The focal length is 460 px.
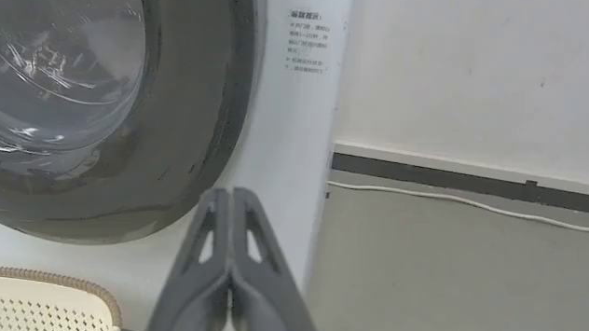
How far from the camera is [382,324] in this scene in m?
0.72

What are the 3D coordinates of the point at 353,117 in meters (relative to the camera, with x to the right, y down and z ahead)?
(0.116, -0.096, 0.958)

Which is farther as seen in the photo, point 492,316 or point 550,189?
point 550,189

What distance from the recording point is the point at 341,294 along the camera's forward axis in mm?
760

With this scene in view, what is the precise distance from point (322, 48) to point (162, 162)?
160 millimetres

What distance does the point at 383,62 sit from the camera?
0.88 m

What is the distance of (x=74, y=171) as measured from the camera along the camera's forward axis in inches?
16.27

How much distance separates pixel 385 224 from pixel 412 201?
95 mm

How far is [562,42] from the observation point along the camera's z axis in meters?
0.82

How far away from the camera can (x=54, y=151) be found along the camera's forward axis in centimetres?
43.5

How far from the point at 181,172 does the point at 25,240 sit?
1.024 ft

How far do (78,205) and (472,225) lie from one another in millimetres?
750

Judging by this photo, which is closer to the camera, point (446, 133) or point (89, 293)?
point (89, 293)

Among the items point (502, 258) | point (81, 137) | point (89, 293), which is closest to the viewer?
point (81, 137)

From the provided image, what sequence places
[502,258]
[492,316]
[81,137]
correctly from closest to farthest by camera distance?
1. [81,137]
2. [492,316]
3. [502,258]

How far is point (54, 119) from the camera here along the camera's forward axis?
0.47m

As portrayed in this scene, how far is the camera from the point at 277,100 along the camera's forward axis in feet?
1.23

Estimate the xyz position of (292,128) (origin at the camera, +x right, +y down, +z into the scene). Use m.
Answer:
(-0.003, -0.031, 0.386)

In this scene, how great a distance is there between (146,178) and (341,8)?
0.21 meters

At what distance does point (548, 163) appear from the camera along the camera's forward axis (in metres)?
0.94

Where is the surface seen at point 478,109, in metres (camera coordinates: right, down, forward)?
(0.335, -0.103, 0.907)

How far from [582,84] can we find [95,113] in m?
0.81

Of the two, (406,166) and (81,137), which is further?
(406,166)
